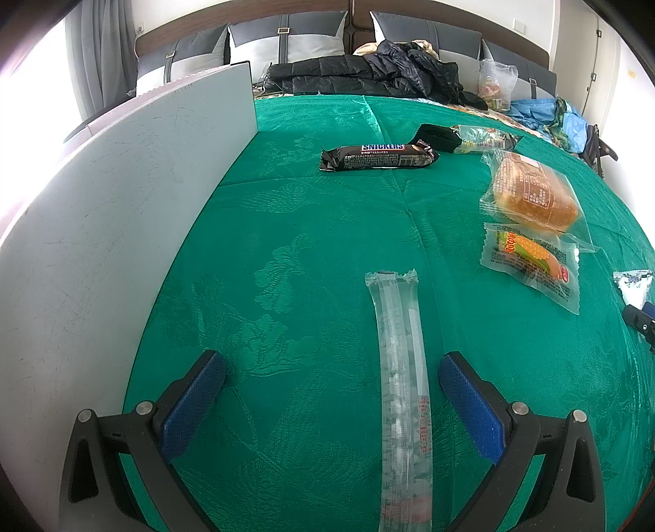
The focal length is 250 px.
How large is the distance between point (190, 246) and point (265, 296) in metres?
0.073

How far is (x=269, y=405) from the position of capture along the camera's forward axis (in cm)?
9.8

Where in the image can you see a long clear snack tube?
(403,393)

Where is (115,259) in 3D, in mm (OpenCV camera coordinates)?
(-107, -10, 91)

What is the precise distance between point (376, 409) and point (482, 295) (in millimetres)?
90

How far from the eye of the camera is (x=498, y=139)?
0.251m

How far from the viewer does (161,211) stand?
125mm

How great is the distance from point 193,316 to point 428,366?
0.124 meters

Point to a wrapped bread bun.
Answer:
(532,192)

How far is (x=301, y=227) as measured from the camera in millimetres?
161

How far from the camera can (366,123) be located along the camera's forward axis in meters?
0.285

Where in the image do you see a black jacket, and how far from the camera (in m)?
(368, 75), 0.670 m

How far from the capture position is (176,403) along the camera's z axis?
0.066 metres

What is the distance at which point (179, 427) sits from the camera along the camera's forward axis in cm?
6.2

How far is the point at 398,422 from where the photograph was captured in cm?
8.9

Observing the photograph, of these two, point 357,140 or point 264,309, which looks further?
point 357,140

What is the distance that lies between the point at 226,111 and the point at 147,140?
0.116m

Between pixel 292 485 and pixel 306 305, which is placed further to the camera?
pixel 306 305

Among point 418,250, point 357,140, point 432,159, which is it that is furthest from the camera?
point 357,140

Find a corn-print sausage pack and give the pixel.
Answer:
(530, 260)

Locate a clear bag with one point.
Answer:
(497, 84)

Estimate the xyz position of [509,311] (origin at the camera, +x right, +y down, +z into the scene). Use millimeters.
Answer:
(108, 19, 123)

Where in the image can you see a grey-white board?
(123, 229)
